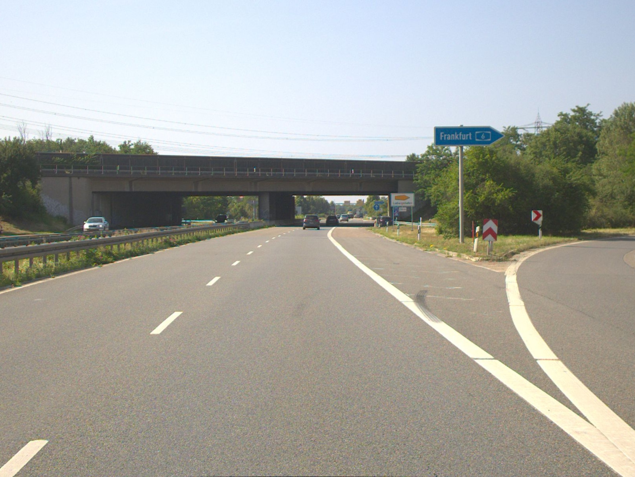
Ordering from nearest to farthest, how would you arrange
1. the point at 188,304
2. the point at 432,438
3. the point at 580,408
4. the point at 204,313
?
the point at 432,438 → the point at 580,408 → the point at 204,313 → the point at 188,304

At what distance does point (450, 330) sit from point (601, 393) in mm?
6259

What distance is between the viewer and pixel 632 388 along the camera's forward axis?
12143 millimetres

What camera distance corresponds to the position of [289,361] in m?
14.0

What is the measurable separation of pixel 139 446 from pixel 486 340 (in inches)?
324

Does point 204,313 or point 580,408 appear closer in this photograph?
point 580,408

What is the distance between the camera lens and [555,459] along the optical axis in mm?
8607

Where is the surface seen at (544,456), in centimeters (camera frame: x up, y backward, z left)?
(-138, -868, -144)

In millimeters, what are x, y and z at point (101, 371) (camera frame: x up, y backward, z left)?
(-1267, -13053, 2075)

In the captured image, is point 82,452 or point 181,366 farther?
point 181,366

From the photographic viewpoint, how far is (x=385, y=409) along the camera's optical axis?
35.0ft

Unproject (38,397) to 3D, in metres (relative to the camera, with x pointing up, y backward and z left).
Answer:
(-1.29, -11.11, 2.28)

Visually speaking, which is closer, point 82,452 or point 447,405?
point 82,452

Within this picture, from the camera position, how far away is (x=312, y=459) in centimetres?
845

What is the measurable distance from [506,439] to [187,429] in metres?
2.26

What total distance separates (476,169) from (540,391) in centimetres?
6477

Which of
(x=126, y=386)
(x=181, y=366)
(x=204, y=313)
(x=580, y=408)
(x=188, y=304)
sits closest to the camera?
(x=580, y=408)

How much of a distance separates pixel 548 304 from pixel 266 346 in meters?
9.12

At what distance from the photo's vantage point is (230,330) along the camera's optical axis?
17579 millimetres

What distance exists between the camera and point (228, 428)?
31.5 ft

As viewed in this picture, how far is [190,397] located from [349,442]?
2.45 metres

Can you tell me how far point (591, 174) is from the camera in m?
77.6

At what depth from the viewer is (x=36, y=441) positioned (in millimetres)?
9020
